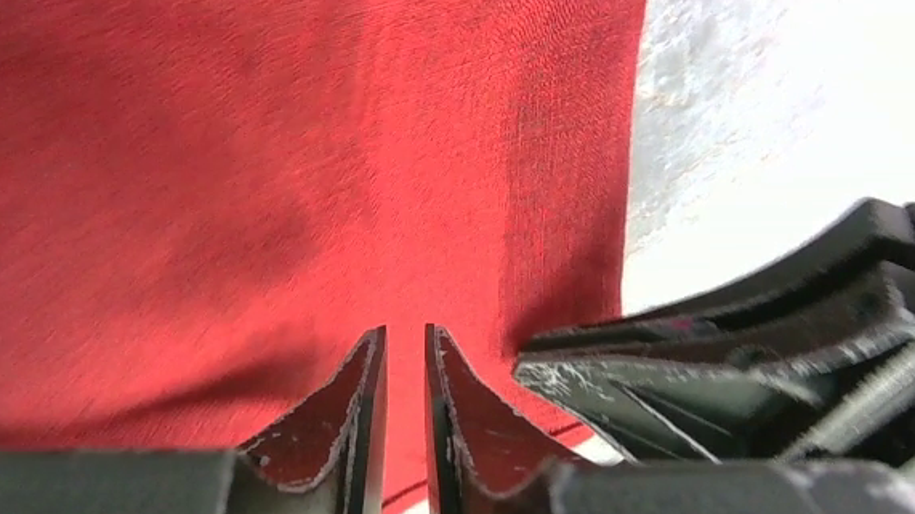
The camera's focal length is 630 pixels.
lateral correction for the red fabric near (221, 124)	40 millimetres to the left.
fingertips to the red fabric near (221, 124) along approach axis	32 millimetres.
